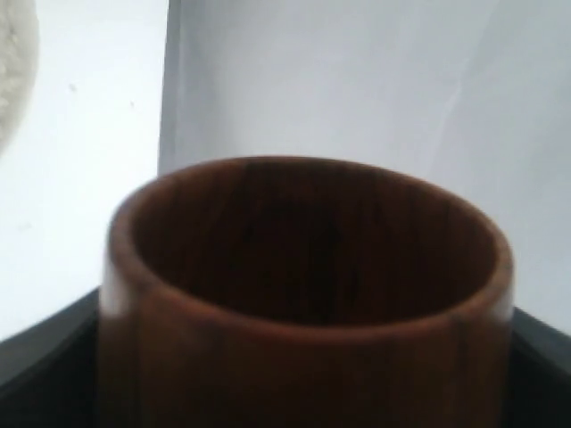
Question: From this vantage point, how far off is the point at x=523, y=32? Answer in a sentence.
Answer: The camera is 28.7 cm from the point at x=523, y=32.

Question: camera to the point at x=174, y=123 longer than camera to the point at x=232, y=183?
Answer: Yes.

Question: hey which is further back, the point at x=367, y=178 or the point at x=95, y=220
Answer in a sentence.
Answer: The point at x=95, y=220 is more distant.

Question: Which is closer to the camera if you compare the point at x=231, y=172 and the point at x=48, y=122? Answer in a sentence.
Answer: The point at x=231, y=172 is in front.

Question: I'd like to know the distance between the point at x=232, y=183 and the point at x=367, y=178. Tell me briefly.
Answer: Around 3.6 cm.

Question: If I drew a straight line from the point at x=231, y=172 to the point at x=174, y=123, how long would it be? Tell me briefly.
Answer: approx 34.8 cm

